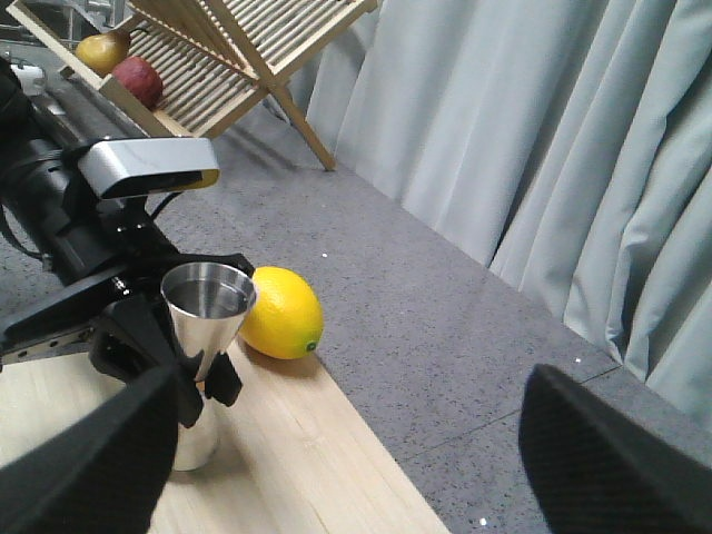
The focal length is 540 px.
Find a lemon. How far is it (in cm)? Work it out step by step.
Pixel: (283, 327)
Opposite edges: (274, 356), (295, 273)
Span in pixels = √((295 - 274)² + (356 - 273)²) = 86 px
Actual span ≈ 6.7 cm
Distance from the camera = focal length · actual span / span in pixels = 540 · 6.7 / 86 = 42.1 cm
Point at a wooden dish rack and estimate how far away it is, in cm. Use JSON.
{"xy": [224, 55], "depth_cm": 77.2}
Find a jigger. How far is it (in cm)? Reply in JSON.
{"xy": [208, 295], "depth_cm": 28.5}
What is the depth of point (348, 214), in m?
0.775
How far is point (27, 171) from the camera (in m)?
0.329
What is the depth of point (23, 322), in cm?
27.0
